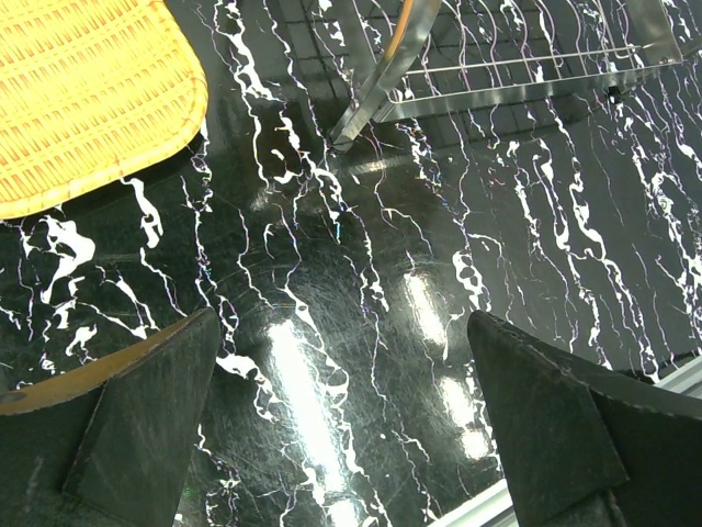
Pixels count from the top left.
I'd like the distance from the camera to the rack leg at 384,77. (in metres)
0.274 metres
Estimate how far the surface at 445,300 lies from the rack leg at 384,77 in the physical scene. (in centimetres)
19.7 centimetres
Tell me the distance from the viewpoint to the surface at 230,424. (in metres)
0.304 metres
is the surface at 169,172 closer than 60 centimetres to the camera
yes
